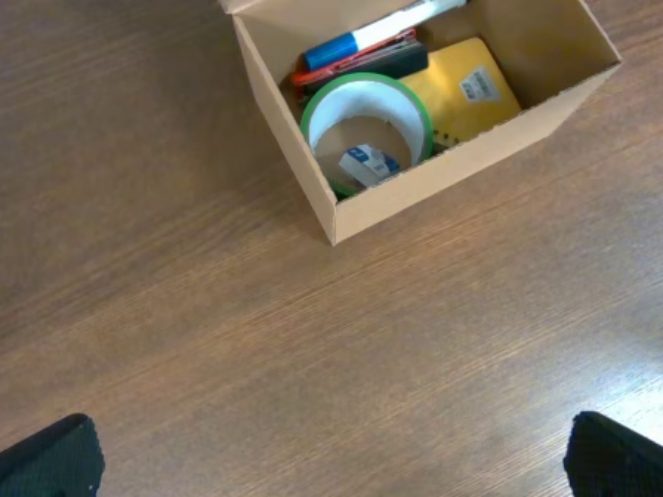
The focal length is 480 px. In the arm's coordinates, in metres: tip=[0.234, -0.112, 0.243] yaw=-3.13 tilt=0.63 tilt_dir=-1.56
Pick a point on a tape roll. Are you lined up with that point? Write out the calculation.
Tape roll: at (360, 95)
Going straight down, the gripper lands at: (335, 376)
Gap right in the image ≈ 0.015 m
Gap up in the image ≈ 0.198 m
Image right, in the arm's axes = (cos(yaw), sin(yaw)) = (cos(-3.13), sin(-3.13)) = (-1.000, -0.012)
Image up, in the arm's axes = (-sin(yaw), cos(yaw)) = (0.012, -1.000)
Move = gap right × image right + gap up × image up = 0.015 × (-1.000, -0.012) + 0.198 × (0.012, -1.000) = (-0.013, -0.198) m
Goal = tip + move = (0.234, -0.112) + (-0.013, -0.198) = (0.221, -0.310) m
Length of the move = √((-0.013)² + (-0.198)²) = 0.198 m
Lined up (within 0.02 m)? 0.198 ≥ 0.02, so no
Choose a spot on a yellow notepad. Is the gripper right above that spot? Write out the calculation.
Yellow notepad: at (462, 89)
Going straight down, the gripper lands at: (335, 376)
Gap right in the image ≈ 0.092 m
Gap up in the image ≈ 0.213 m
Image right, in the arm's axes = (cos(yaw), sin(yaw)) = (cos(-3.13), sin(-3.13)) = (-1.000, -0.012)
Image up, in the arm's axes = (-sin(yaw), cos(yaw)) = (0.012, -1.000)
Move = gap right × image right + gap up × image up = 0.092 × (-1.000, -0.012) + 0.213 × (0.012, -1.000) = (-0.089, -0.214) m
Goal = tip + move = (0.234, -0.112) + (-0.089, -0.214) = (0.145, -0.326) m
Length of the move = √((-0.089)² + (-0.214)²) = 0.232 m
Lined up (within 0.02 m)? 0.232 ≥ 0.02, so no
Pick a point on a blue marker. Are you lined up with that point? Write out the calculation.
Blue marker: at (344, 46)
Going straight down, the gripper lands at: (335, 376)
Gap right in the image ≈ 0.003 m
Gap up in the image ≈ 0.234 m
Image right, in the arm's axes = (cos(yaw), sin(yaw)) = (cos(-3.13), sin(-3.13)) = (-1.000, -0.012)
Image up, in the arm's axes = (-sin(yaw), cos(yaw)) = (0.012, -1.000)
Move = gap right × image right + gap up × image up = 0.003 × (-1.000, -0.012) + 0.234 × (0.012, -1.000) = (0.000, -0.234) m
Goal = tip + move = (0.234, -0.112) + (0.000, -0.234) = (0.234, -0.346) m
Length of the move = √(0.000² + (-0.234)²) = 0.234 m
Lined up (within 0.02 m)? 0.234 ≥ 0.02, so no
